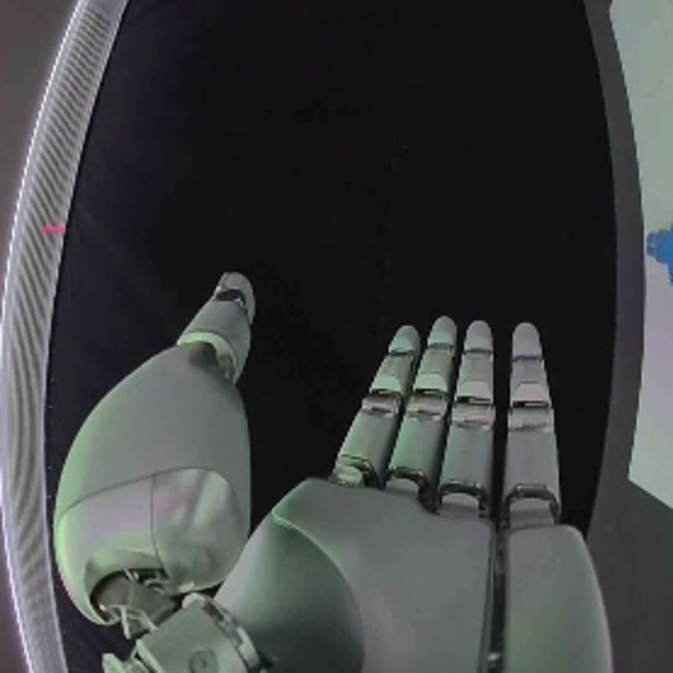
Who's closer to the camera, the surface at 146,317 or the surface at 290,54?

The surface at 290,54

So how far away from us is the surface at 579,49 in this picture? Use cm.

46.8 centimeters

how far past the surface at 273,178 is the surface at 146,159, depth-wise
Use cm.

10.9 centimeters

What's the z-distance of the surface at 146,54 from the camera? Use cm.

80.1 centimeters

